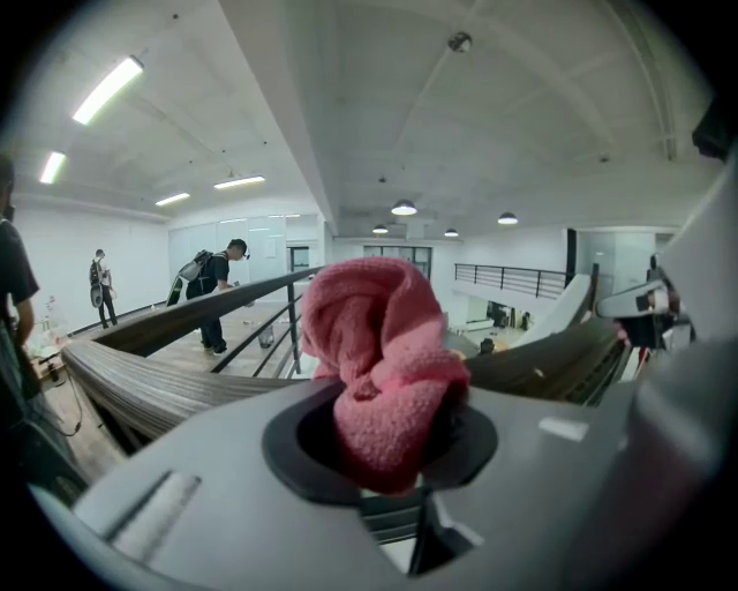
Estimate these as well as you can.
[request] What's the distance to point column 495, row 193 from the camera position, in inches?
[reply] 174.1 inches
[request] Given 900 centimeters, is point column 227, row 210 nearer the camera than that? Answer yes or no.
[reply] yes
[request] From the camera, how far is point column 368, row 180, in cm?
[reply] 453.4 centimeters
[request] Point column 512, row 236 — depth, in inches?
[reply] 189.9 inches
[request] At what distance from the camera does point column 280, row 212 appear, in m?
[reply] 4.130 meters
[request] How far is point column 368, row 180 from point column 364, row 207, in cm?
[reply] 193.3 centimeters
